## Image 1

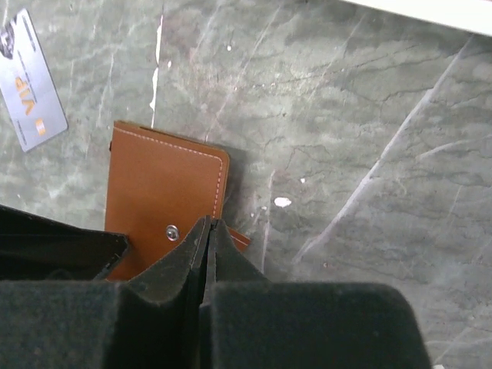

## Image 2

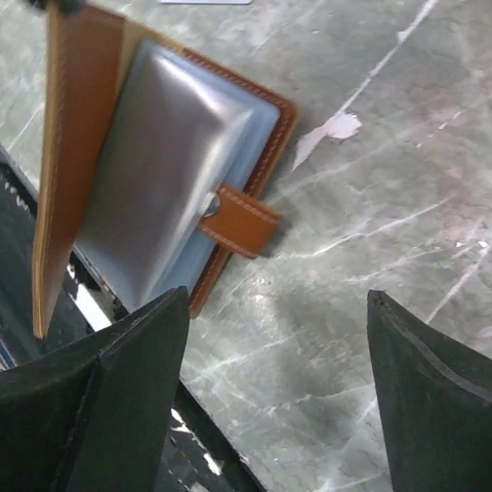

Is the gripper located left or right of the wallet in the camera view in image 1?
right
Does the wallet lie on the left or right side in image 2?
left
